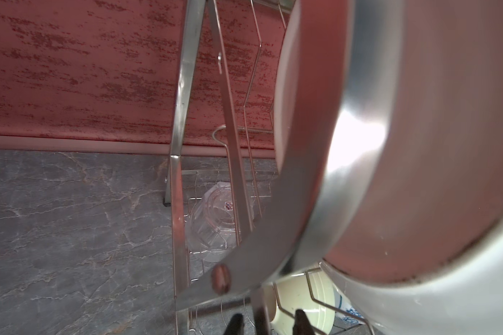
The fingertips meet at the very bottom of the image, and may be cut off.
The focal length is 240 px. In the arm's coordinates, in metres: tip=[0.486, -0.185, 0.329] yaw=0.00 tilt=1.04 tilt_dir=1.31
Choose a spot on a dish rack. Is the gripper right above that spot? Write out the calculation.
Dish rack: at (197, 320)
Going straight down, the gripper lands at: (265, 327)
Error right in the image ≈ 0.029 m, after correcting for the viewing angle (in raw pixels, the point is left of the landing spot)
Error up in the image ≈ 0.016 m
Image right, in the arm's axes = (cos(yaw), sin(yaw)) = (cos(0.00), sin(0.00)) = (1.000, 0.000)
Image up, in the arm's axes = (-sin(yaw), cos(yaw)) = (0.000, 1.000)
Move = error right · image right + error up · image up = 0.029 · (1.000, 0.000) + 0.016 · (0.000, 1.000) = (0.029, 0.016) m
New position = tip + move = (0.486, -0.185) + (0.029, 0.016) = (0.515, -0.169) m
Distance to move = √(0.029² + 0.016²) = 0.033 m
Lined up (within 0.02 m)? 0.033 ≥ 0.02, so no
